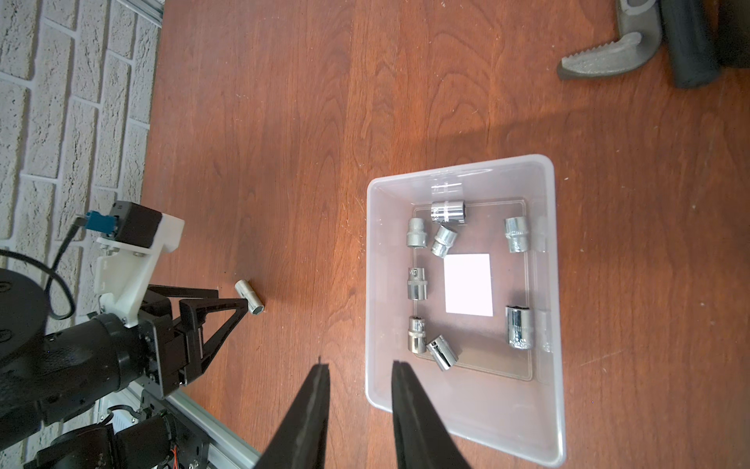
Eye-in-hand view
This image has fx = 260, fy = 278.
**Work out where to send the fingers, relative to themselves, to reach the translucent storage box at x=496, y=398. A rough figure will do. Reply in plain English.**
About 10 cm to the right, 10 cm down and 6 cm forward.

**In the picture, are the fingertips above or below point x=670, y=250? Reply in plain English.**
In the picture, the fingertips are below point x=670, y=250.

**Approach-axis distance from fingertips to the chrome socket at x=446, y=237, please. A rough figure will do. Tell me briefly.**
13 cm.

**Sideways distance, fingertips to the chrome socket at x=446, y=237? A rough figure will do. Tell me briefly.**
Looks like 7 cm to the right.

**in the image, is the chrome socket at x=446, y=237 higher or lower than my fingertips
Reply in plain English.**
In the image, the chrome socket at x=446, y=237 appears higher than the fingertips.

